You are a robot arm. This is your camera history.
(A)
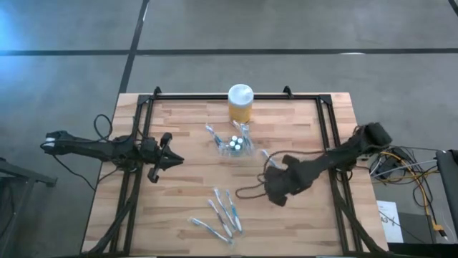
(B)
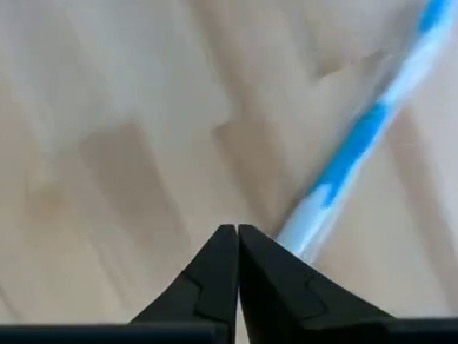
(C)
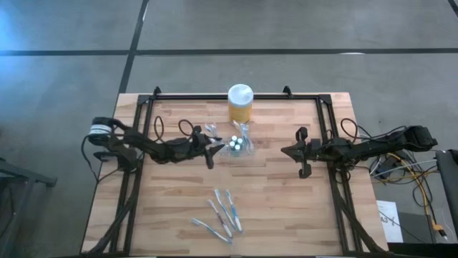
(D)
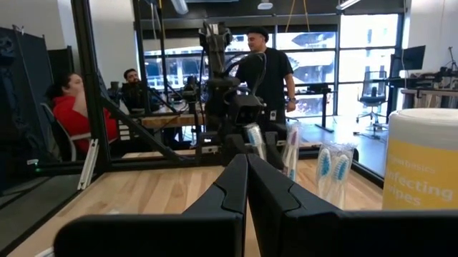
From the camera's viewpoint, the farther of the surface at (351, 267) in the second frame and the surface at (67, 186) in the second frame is the surface at (351, 267) in the second frame.
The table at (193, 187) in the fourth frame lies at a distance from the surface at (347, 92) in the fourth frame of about 483.0cm.
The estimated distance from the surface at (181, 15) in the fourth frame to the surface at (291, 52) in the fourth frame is 218.9cm.
